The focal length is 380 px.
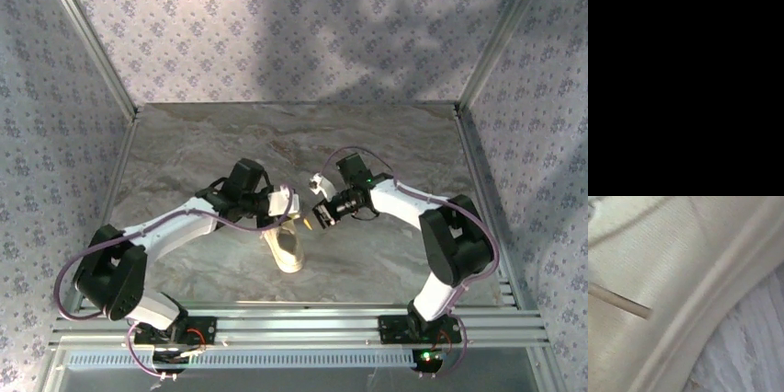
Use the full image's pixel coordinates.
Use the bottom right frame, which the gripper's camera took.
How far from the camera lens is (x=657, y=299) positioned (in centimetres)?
12.5

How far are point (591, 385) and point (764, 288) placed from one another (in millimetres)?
81

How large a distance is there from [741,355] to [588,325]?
72 mm

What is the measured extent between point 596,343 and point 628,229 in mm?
38

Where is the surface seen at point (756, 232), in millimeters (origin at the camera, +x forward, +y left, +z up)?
(128, -24, 21)

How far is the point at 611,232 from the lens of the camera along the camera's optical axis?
11.9cm

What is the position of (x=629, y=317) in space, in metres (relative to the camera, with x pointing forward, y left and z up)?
(0.124, 0.018, -0.008)

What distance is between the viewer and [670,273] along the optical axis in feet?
0.407

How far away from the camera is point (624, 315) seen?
4.85 inches

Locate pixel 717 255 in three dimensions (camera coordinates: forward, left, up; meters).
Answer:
(0.128, -0.011, 0.013)

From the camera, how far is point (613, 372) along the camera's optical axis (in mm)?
131

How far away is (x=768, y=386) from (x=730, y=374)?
0.018 m

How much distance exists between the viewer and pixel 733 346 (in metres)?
0.168

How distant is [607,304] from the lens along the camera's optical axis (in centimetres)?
12.1

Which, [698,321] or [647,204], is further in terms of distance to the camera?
[698,321]

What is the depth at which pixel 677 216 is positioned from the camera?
4.78 inches

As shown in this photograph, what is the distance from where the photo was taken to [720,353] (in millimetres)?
171

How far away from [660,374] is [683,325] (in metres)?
0.024

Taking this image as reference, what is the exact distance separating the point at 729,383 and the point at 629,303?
68 millimetres
